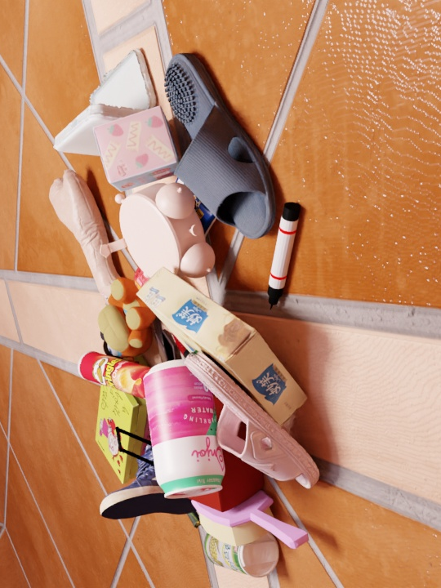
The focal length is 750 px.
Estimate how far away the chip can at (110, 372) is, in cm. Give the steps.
Edge pixels: (79, 362), (143, 384)
Real size across the line of sight ≈ 10.9 cm
Size in the image = √((143 − 79)² + (384 − 362)²) = 68 px
Depth = focal length × real size ÷ size in the image = 750 × 10.9 ÷ 68 = 120.2 cm
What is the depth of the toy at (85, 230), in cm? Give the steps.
Edge pixels: (59, 177), (115, 279)
Real size across the line of sight ≈ 21.0 cm
Size in the image = √((115 − 59)² + (279 − 177)²) = 116 px
Depth = focal length × real size ÷ size in the image = 750 × 21.0 ÷ 116 = 135.8 cm
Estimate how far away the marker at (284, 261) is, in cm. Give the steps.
Edge pixels: (293, 202), (271, 308)
Real size across the line of sight ≈ 12.6 cm
Size in the image = √((293 − 271)² + (308 − 202)²) = 108 px
Depth = focal length × real size ÷ size in the image = 750 × 12.6 ÷ 108 = 87.5 cm
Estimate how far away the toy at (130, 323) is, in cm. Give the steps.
Edge pixels: (126, 278), (126, 358)
Real size across the line of sight ≈ 13.5 cm
Size in the image = 358 − 278 = 80 px
Depth = focal length × real size ÷ size in the image = 750 × 13.5 ÷ 80 = 126.6 cm
